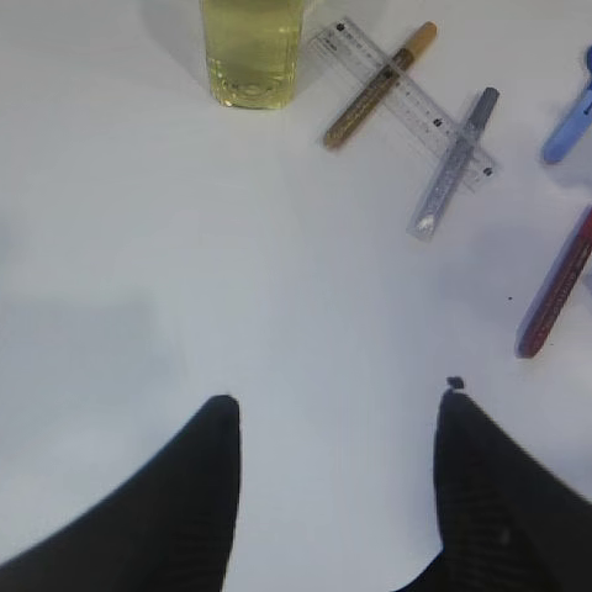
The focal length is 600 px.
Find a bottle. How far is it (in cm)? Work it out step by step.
Pixel: (250, 36)
Endpoints: (206, 54), (296, 54)
Span in the image = 296 − 206 = 90 px
True span ≈ 5.7 cm
Distance from the camera = focal length × true span ÷ span in the image = 600 × 5.7 ÷ 90 = 38.0 cm
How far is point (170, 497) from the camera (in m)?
0.08
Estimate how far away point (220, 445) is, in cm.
9.9
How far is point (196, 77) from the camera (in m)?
0.43
